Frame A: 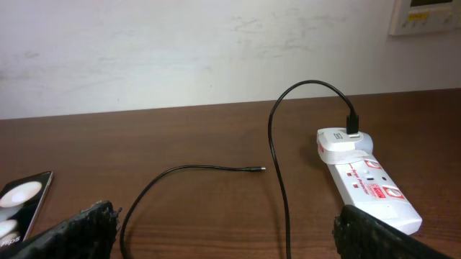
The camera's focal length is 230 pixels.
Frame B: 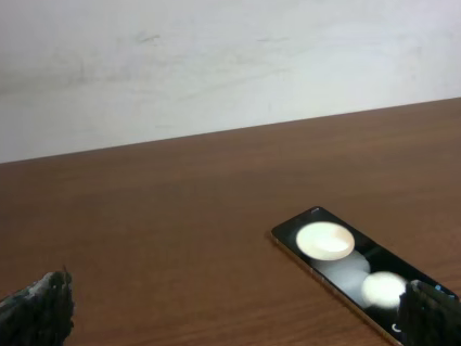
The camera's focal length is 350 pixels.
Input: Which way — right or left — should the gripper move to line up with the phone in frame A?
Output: left
